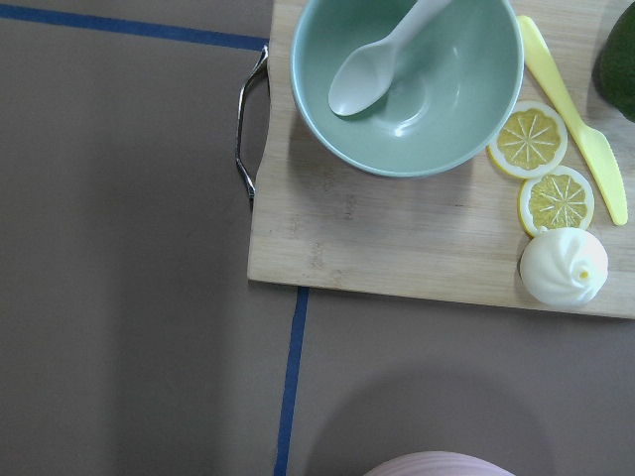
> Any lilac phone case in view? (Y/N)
N.
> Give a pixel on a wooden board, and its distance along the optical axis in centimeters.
(397, 239), 34 centimetres
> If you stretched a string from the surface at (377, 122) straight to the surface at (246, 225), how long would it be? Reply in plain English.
Going straight from the surface at (377, 122) to the surface at (246, 225) covers 12 centimetres.
